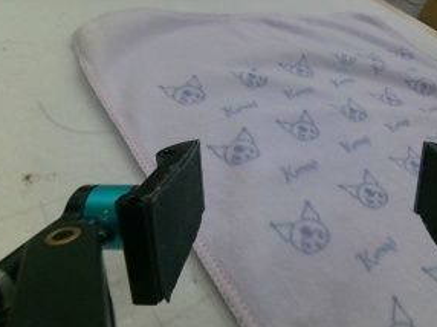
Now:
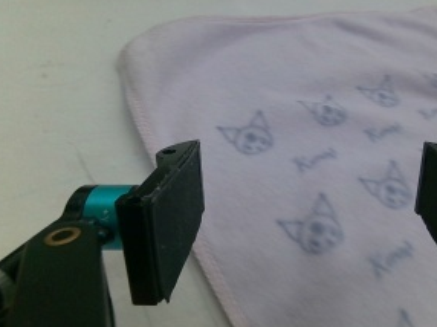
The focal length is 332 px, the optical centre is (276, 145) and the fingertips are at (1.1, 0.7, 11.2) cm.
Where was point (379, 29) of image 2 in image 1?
[300, 25]
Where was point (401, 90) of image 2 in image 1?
[315, 66]
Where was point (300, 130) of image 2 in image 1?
[229, 89]
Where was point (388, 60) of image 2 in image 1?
[306, 46]
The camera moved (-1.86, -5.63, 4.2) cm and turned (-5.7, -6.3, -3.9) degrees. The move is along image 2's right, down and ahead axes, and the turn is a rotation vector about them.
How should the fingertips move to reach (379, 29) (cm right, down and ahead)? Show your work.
Match in image 1: (300, 25)
Lens distortion: small
Without the rotation = (300, 25) rotated by (5.7, 6.3, 3.9) degrees = (349, -13)
Shift in y = -13 - 29 = -42 px
Pixels from centre = -13 - 145 = -158 px
Depth = (focal length * move down - pixels from centre * move ahead) / shift = (332 * (-5.63) - (-158) * 4.2) / (-42) = (-1869.16 - (-663.6)) / (-42) = -1205.56 / (-42) = 28.7 cm
Right of the camera = (x - centre x) * depth / focal length = (379 - 276) * 28.7 / 332 = 8.9 cm
Down from the camera = (y - centre y) * depth / focal length = (29 - 145) * 28.7 / 332 = -10.0 cm
From the fingertips = (right, down, depth) - fingertips = (8.9, -10.0, 28.7) - (1.1, 0.7, 11.2) = (7.8, -10.7, 17.5) cm
Between the fingers? no
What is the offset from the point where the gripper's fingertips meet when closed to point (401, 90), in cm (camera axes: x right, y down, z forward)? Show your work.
Match in image 1: (315, 66)
Lens distortion: small
Without the rotation = (315, 66) rotated by (5.7, 6.3, 3.9) degrees = (361, 32)
Shift in y = 32 - 90 = -58 px
Pixels from centre = 32 - 145 = -113 px
Depth = (focal length * move down - pixels from centre * move ahead) / shift = (332 * (-5.63) - (-113) * 4.2) / (-58) = (-1869.16 - (-474.6)) / (-58) = -1394.56 / (-58) = 24.0 cm
Right of the camera = (x - centre x) * depth / focal length = (401 - 276) * 24.0 / 332 = 9.0 cm
Down from the camera = (y - centre y) * depth / focal length = (90 - 145) * 24.0 / 332 = -4.0 cm
From the fingertips = (right, down, depth) - fingertips = (9.0, -4.0, 24.0) - (1.1, 0.7, 11.2) = (7.9, -4.7, 12.8) cm
Between the fingers? no
